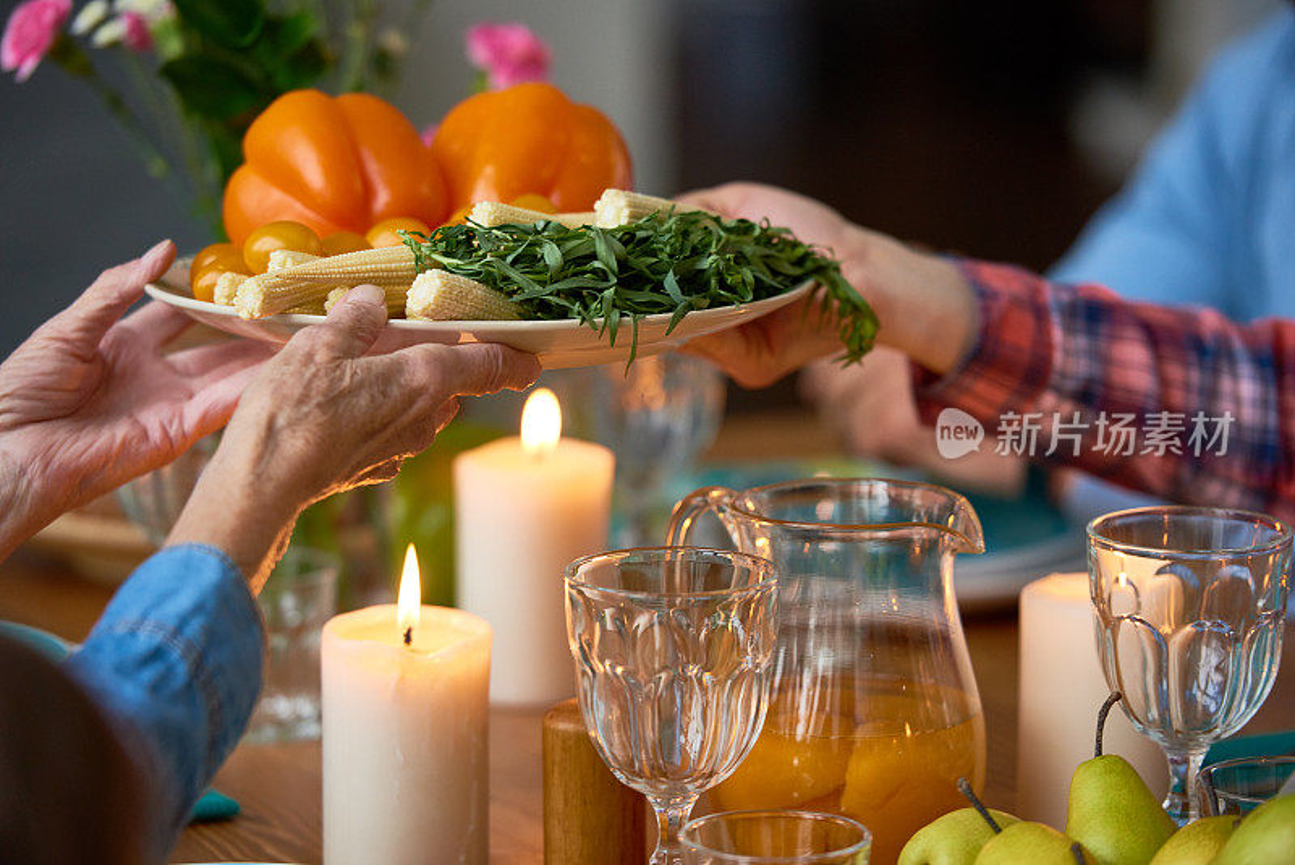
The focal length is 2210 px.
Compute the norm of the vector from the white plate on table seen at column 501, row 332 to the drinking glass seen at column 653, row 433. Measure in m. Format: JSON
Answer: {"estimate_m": 0.47}
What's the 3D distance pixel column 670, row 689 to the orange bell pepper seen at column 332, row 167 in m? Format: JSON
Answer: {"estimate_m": 0.30}
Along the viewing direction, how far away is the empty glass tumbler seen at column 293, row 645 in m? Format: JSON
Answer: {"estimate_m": 1.06}
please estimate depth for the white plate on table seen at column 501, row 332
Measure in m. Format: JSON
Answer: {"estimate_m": 0.85}
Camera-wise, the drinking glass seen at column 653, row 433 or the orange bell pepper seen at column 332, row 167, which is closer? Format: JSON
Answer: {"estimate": "orange bell pepper"}
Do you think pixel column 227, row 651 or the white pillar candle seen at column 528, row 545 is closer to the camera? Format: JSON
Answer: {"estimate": "pixel column 227, row 651"}
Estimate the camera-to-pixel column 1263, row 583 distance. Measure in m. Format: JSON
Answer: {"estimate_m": 0.82}
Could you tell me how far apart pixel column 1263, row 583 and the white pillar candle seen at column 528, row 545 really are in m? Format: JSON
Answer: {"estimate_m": 0.38}
